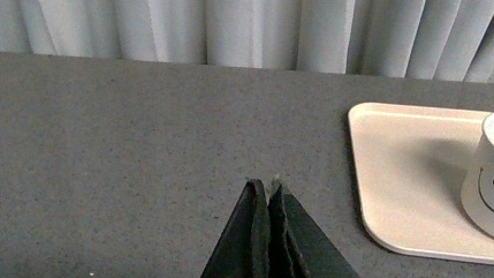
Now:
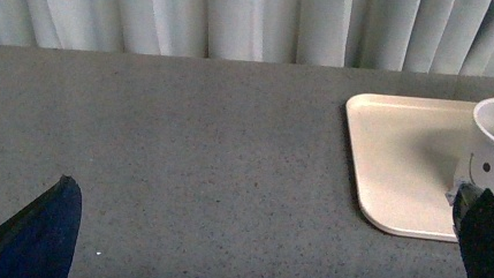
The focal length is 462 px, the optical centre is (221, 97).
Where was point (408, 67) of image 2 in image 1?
[411, 73]
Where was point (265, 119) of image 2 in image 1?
[265, 129]
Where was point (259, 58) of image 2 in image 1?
[259, 64]
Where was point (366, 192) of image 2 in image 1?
[370, 207]
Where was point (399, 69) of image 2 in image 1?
[402, 76]
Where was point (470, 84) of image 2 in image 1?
[475, 91]
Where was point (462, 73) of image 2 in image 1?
[467, 79]
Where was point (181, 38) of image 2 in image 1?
[179, 44]
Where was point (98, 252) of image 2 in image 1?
[91, 272]
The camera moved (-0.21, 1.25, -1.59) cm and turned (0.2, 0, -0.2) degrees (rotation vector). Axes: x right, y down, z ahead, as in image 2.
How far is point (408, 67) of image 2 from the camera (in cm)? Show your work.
Match in image 1: (411, 73)
Lens distortion: small
Without the rotation = (411, 73) rotated by (-0.2, 0, 0.2) degrees = (411, 75)
Parallax in y = 75 - 67 = 8 px, too small to triangulate
Depth ~ 66.1 cm
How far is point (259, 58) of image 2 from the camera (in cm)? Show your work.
Match in image 1: (259, 64)
Lens distortion: small
Without the rotation = (259, 64) rotated by (-0.2, 0, 0.2) degrees = (259, 66)
Parallax in y = 66 - 58 = 8 px, too small to triangulate
Depth ~ 69.2 cm
